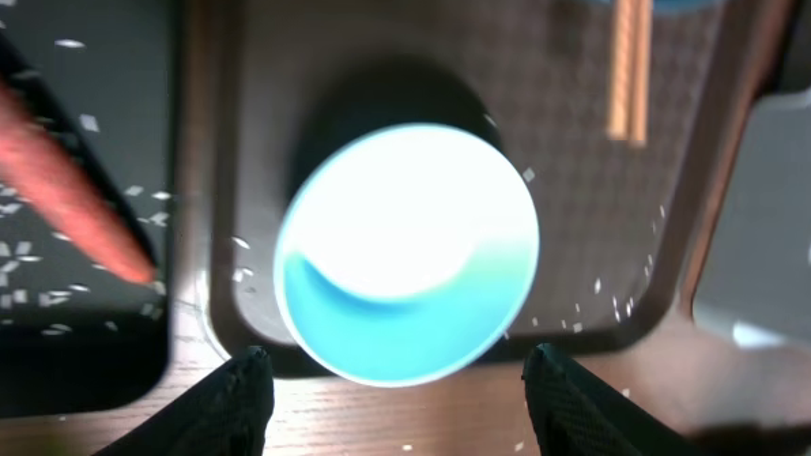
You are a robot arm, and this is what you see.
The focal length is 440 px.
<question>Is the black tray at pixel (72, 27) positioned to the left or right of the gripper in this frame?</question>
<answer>left</answer>
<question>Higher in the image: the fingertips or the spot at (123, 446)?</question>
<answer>the fingertips</answer>
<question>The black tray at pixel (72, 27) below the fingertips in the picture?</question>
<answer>no</answer>
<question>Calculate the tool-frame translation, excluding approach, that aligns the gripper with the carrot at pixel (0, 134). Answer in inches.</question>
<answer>left: 5.4, up: 1.1</answer>
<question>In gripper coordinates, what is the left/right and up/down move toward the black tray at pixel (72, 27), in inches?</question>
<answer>left: 4.9, up: 2.4</answer>
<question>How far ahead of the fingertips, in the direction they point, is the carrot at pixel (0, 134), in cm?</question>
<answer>7.9</answer>
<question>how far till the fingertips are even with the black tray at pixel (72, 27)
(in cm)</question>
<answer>11.4</answer>
